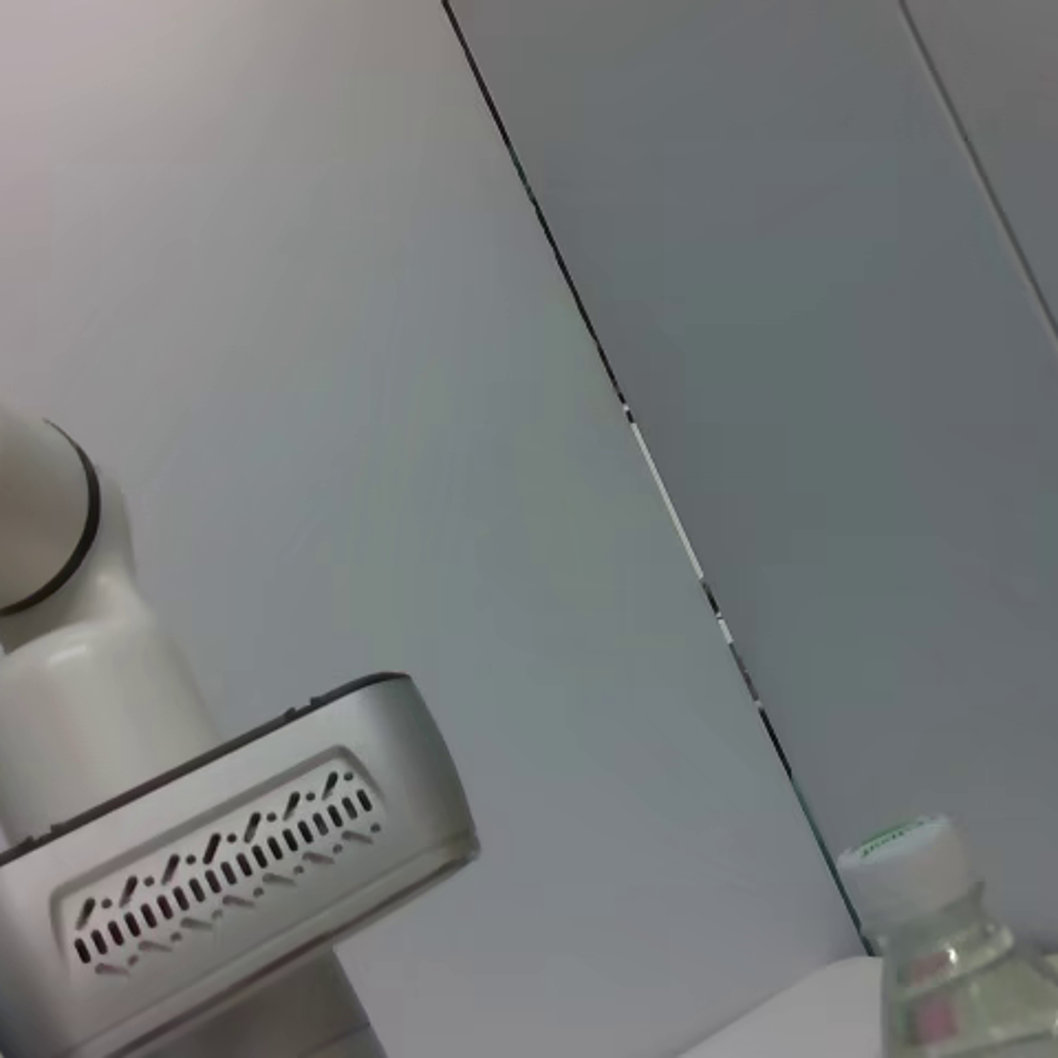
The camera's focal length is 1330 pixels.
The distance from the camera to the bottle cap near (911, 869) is 0.327 meters.
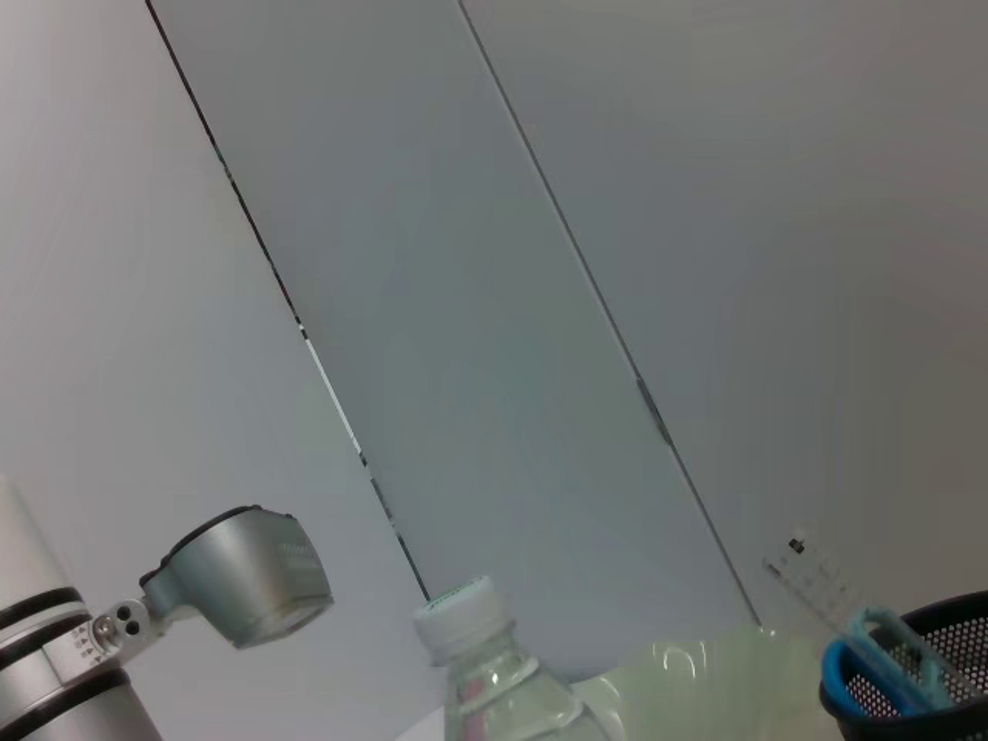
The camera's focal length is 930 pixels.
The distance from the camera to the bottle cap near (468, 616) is 0.321 meters.
